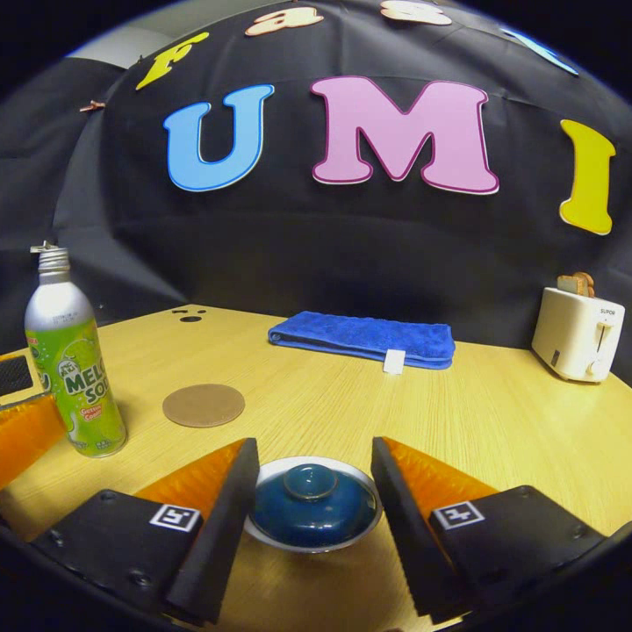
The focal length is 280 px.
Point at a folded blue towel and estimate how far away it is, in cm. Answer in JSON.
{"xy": [364, 338], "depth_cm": 53.0}
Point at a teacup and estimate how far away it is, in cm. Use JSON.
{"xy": [312, 502], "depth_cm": 10.5}
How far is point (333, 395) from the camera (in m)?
0.348
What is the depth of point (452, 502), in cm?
7.2
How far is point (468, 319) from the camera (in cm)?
55.5
